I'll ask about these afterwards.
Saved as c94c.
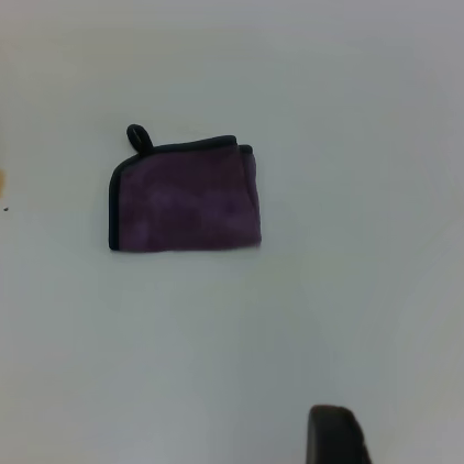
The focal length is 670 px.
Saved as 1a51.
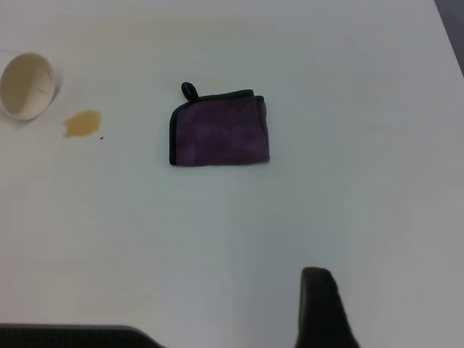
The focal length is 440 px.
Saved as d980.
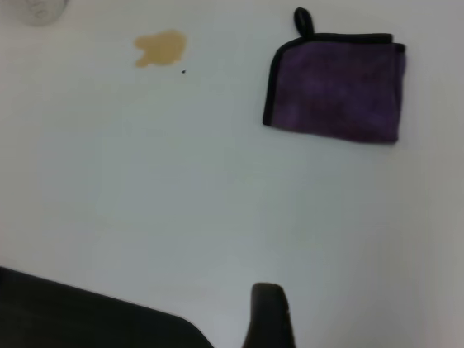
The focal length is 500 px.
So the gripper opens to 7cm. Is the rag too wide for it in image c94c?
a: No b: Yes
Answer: b
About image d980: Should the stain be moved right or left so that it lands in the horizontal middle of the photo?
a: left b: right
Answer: b
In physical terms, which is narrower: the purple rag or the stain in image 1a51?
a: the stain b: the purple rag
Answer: a
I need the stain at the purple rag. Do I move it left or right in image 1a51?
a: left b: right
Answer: b
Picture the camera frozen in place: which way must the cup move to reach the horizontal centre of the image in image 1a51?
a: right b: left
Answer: a
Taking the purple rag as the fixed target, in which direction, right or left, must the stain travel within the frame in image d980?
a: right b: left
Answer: a
